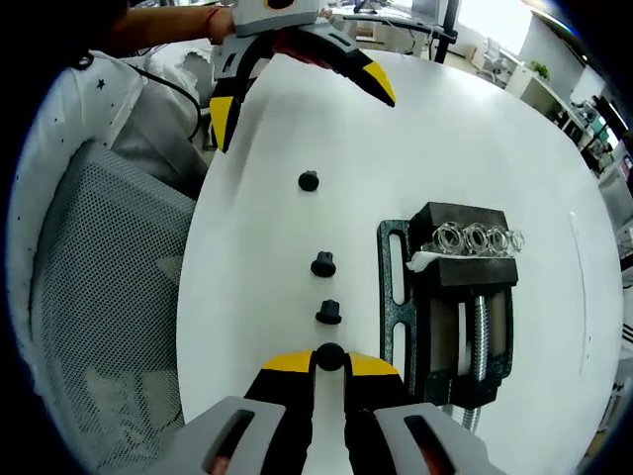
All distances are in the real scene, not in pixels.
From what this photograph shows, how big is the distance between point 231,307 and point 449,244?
16.8 centimetres

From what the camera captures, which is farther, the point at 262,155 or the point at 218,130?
the point at 262,155

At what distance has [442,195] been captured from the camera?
18.3 cm

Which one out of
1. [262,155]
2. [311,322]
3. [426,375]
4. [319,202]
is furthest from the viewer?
[262,155]

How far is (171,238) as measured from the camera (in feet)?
0.598

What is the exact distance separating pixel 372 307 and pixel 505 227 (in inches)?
5.14

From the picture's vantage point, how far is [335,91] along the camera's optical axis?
246 mm

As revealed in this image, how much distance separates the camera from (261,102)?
0.803ft

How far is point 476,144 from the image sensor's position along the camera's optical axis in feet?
0.692

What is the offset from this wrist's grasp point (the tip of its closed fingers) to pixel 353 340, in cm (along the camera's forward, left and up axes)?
(2.1, -1.6, -0.5)

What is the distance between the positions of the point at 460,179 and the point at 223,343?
28.7 cm

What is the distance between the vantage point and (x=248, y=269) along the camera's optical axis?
16.7 cm

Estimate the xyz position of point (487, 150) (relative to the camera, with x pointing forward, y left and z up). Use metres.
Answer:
(0.208, -0.229, 0.144)

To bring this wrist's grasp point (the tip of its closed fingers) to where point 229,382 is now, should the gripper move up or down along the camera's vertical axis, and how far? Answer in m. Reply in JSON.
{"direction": "down", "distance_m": 0.048}

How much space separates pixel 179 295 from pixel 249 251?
86 mm

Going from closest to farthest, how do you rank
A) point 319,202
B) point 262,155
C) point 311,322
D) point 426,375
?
point 426,375 → point 311,322 → point 319,202 → point 262,155

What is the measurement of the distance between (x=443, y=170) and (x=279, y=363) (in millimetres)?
233

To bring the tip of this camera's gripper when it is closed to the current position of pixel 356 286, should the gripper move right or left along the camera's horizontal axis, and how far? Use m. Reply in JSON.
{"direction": "right", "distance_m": 0.019}

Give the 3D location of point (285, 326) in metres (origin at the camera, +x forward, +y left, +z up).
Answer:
(0.152, 0.032, -0.057)

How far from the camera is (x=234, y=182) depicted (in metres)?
0.196

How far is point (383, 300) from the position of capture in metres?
0.152

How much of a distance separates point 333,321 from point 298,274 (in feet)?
0.152

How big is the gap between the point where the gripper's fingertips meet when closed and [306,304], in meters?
0.043

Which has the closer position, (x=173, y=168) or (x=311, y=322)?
(x=311, y=322)

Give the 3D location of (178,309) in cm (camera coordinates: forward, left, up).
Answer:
(15.7, 14.0, -5.5)

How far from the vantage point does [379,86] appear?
14.6cm

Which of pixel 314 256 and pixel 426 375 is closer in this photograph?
pixel 426 375
